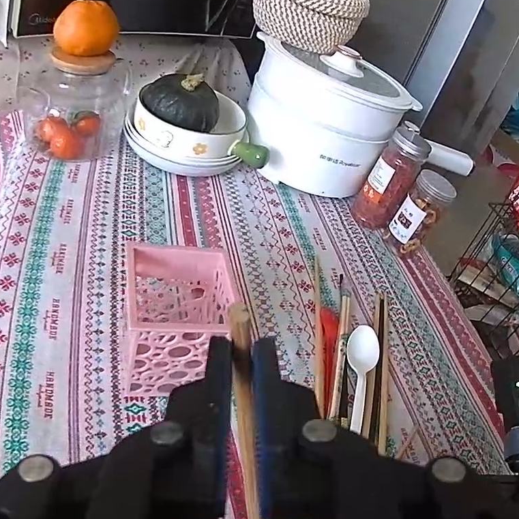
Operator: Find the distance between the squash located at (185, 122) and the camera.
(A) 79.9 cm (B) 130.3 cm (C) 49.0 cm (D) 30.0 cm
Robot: C
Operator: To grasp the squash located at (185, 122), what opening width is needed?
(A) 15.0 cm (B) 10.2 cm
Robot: B
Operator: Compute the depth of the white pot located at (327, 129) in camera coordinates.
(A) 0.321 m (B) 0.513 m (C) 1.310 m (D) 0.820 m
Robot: B
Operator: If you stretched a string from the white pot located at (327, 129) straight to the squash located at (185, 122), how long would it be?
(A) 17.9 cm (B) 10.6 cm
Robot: A
